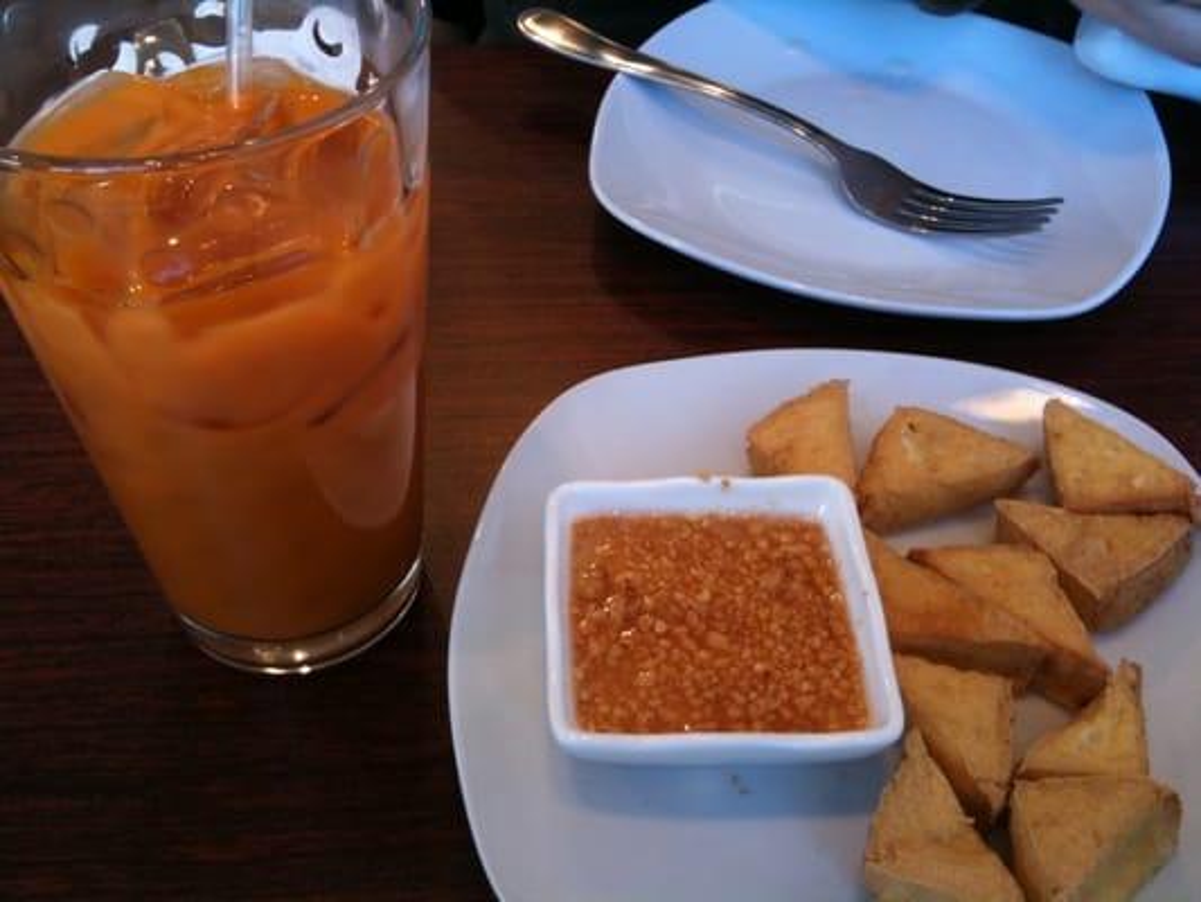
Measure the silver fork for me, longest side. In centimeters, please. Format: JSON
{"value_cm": 17.3}
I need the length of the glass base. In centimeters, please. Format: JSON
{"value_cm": 5.1}
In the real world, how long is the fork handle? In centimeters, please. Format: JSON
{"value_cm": 11.6}
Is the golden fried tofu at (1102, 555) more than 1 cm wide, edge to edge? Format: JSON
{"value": true}
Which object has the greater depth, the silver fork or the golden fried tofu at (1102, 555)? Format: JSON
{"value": "silver fork"}
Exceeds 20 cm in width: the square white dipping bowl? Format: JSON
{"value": false}
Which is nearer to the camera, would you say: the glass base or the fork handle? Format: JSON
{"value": "glass base"}
